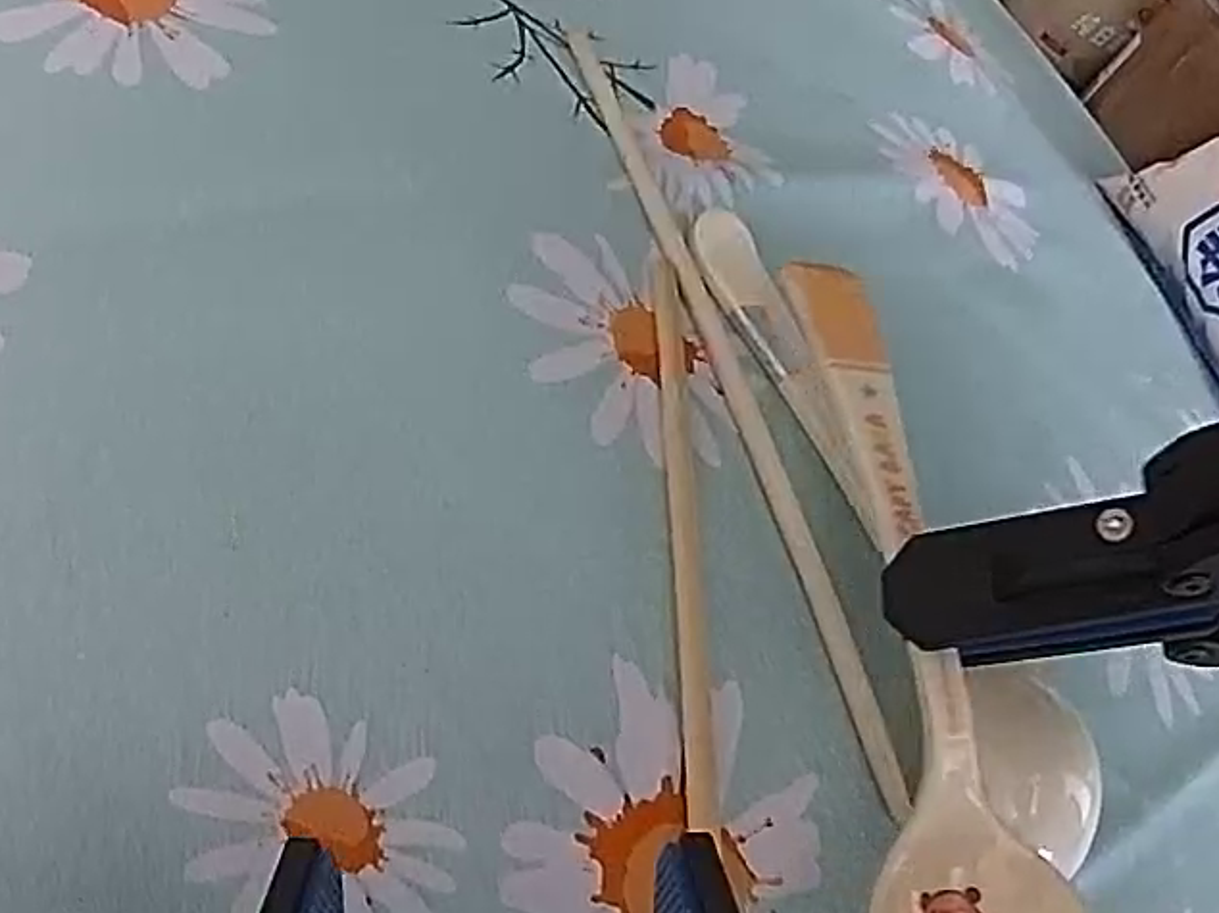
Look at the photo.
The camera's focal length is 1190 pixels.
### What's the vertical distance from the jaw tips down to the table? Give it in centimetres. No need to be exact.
The fingertips are 3 centimeters off the table.

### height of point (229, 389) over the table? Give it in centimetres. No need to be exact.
Point (229, 389) is 0 centimeters above the table.

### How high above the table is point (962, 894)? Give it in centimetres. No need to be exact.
Relative to the table, the height of point (962, 894) is 2 centimeters.

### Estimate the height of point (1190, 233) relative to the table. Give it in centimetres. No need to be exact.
Point (1190, 233) is 2 centimeters above the table.

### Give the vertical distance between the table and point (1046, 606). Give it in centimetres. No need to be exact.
Relative to the table, the height of point (1046, 606) is 4 centimeters.

